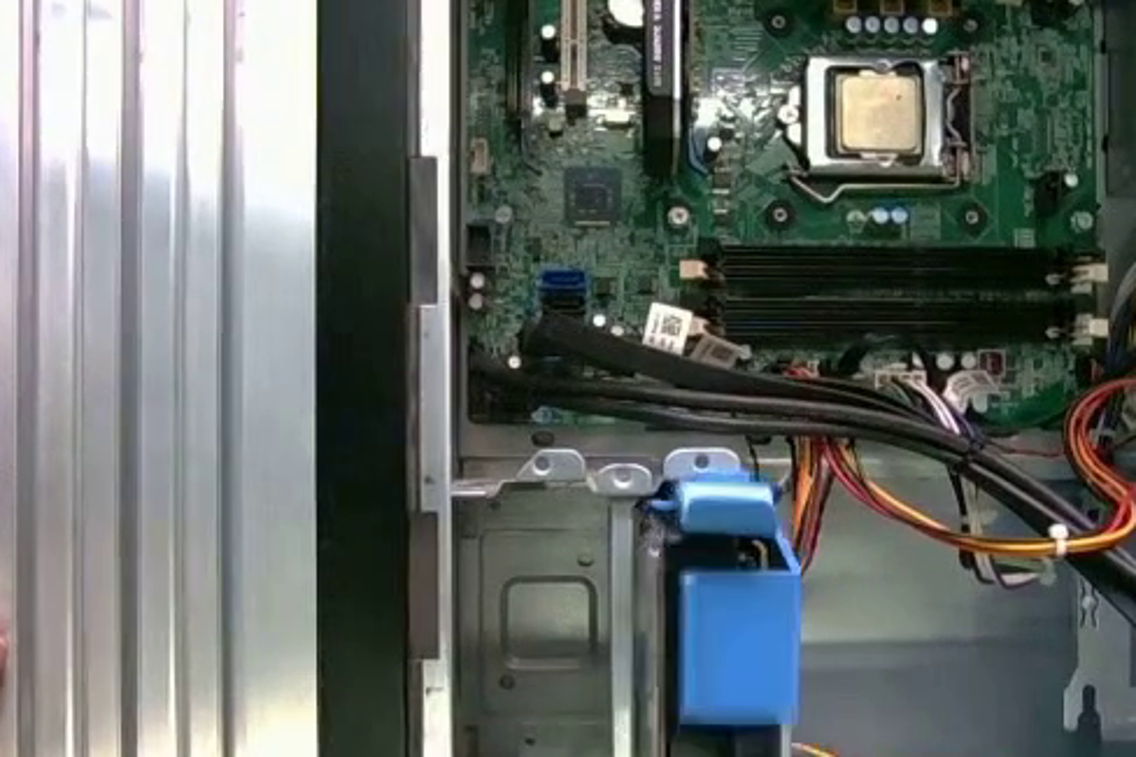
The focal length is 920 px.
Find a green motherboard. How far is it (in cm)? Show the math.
Pixel: (876, 61)
Edges: (465, 150), (1098, 154)
Size in pixels = sqrt((1098 - 465)**2 + (154 - 150)**2) = 633 px
Physical size ~ 24.7 cm
Depth = focal length * physical size / size in pixels = 920 * 24.7 / 633 = 35.9 cm
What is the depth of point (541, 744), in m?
0.361
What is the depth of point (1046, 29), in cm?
35.8
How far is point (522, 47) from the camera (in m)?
0.346
